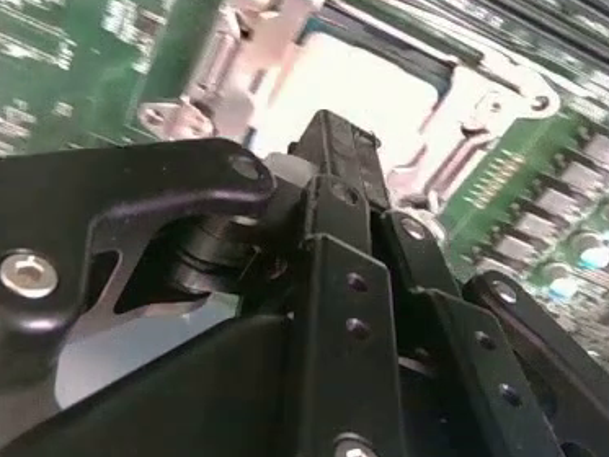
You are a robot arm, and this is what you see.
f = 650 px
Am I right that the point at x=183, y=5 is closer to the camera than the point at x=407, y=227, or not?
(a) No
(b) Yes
a
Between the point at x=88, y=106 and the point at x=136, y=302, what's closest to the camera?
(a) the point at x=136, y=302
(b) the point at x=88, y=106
a
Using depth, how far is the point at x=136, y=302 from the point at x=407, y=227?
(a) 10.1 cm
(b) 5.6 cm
b
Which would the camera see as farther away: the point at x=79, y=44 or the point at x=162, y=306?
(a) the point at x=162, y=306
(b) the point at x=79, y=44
b
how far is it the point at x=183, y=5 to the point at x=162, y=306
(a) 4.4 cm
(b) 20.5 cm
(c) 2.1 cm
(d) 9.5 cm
d
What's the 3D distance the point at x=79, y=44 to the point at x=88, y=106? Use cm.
2.0 cm
